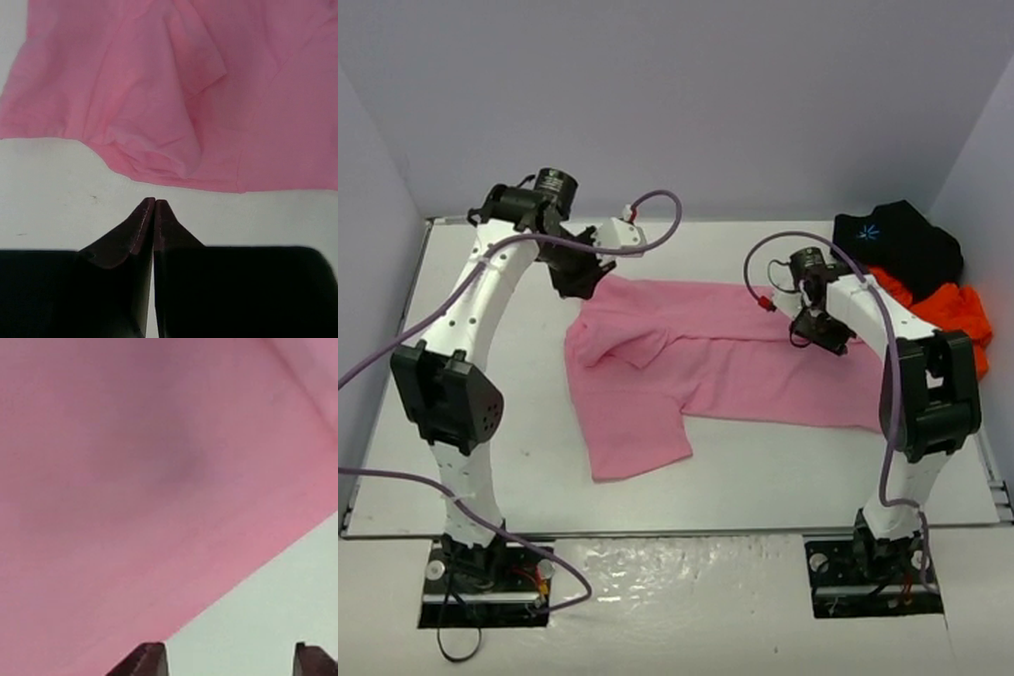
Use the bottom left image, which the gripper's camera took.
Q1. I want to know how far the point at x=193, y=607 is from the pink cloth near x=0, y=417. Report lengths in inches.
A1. 5

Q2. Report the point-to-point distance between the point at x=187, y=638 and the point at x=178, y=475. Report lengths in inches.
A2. 4

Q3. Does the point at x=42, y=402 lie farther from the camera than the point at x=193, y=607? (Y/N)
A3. N.

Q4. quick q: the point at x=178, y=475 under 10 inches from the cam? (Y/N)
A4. Y.

